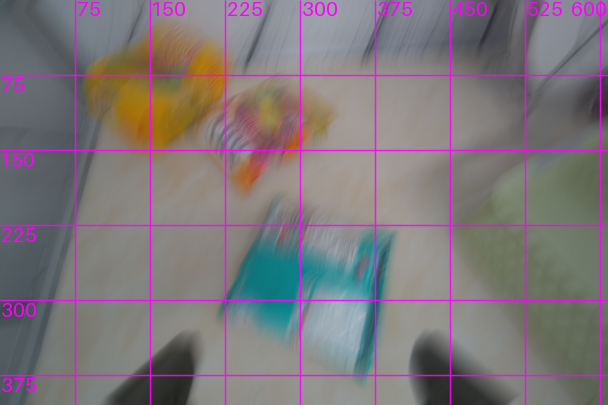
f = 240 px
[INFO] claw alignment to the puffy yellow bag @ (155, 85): left: 7.6 inches, up: 3.3 inches
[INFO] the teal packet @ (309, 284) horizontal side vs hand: right
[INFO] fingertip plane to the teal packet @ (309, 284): 5.2 inches
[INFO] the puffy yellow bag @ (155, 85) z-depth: 12.7 inches
